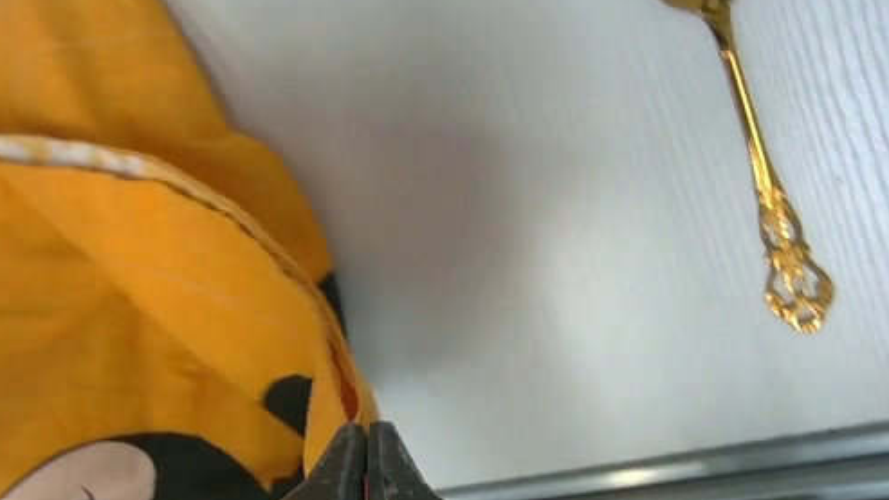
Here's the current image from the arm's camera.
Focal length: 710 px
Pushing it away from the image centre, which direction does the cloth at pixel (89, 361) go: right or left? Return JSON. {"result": "left"}
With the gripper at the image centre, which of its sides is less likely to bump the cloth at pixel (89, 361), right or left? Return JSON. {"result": "right"}
